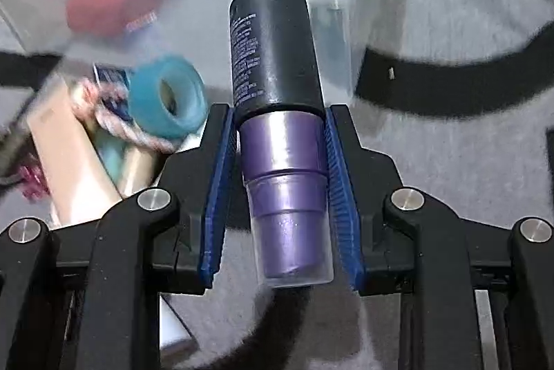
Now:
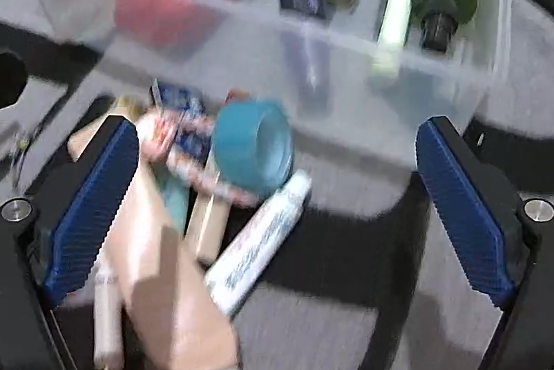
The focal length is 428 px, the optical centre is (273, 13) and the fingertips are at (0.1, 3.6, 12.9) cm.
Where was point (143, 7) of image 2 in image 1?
[88, 4]
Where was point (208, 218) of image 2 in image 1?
[136, 166]
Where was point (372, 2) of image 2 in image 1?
out of view
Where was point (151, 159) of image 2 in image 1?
[84, 120]
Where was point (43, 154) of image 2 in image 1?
[14, 143]
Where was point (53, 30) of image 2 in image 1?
[22, 46]
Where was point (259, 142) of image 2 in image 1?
[167, 93]
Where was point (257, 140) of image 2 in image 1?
[162, 90]
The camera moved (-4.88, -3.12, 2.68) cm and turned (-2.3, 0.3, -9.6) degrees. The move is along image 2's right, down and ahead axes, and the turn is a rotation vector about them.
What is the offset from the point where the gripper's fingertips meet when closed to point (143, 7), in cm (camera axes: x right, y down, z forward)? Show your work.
Same point in image 1: (88, 4)
Lens distortion: too large to triangulate
Depth by eye ~ 19.6 cm
Right of the camera ~ -6.2 cm
Down from the camera ~ -0.3 cm
Offset = (right, down, depth) - fingertips = (-6.2, -0.3, 19.6) - (0.1, 3.6, 12.9) = (-6.3, -3.9, 6.7) cm
Would closing now pinch that exact spot? no
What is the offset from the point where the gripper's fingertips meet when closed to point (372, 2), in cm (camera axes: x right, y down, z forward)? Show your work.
Same point in image 1: out of view, so can't triangulate
Depth by eye ~ 27.5 cm
Right of the camera = (x - centre x) * depth / focal length = (372 - 273) * 27.5 / 428 = 6.4 cm
Down from the camera = (y - centre y) * depth / focal length = (2 - 13) * 27.5 / 428 = -0.7 cm
Offset = (right, down, depth) - fingertips = (6.4, -0.7, 27.5) - (0.1, 3.6, 12.9) = (6.3, -4.3, 14.6) cm
Would closing now pinch that exact spot? no
